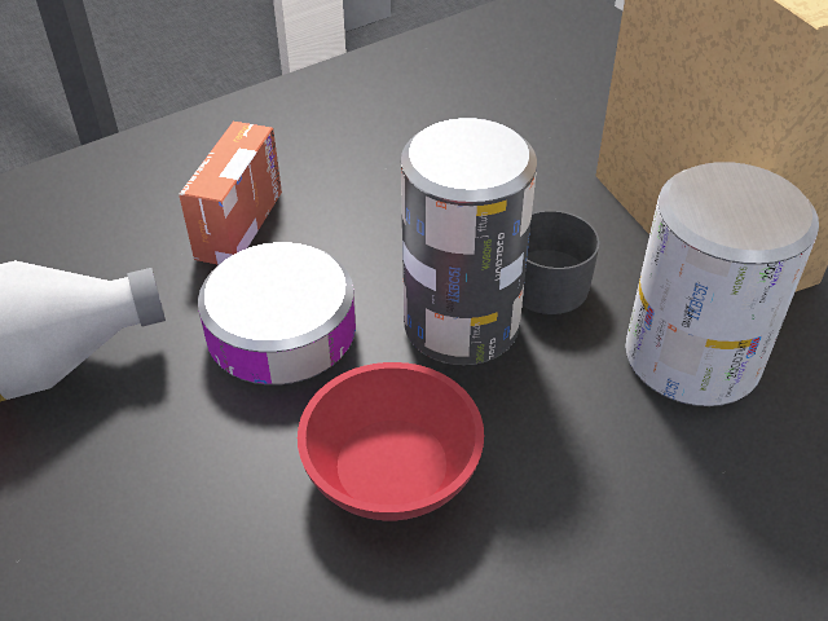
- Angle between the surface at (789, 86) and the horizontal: 90°
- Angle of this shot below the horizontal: 45°
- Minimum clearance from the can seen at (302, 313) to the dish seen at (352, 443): 2.6 cm
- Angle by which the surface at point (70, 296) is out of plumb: 55°
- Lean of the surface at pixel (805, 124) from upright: 0°
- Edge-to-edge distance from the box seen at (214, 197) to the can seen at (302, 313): 2.1 cm
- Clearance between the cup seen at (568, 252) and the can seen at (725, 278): 3.2 cm
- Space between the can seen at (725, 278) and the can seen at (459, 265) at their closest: 6.0 cm
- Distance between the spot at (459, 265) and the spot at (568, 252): 13.1 cm
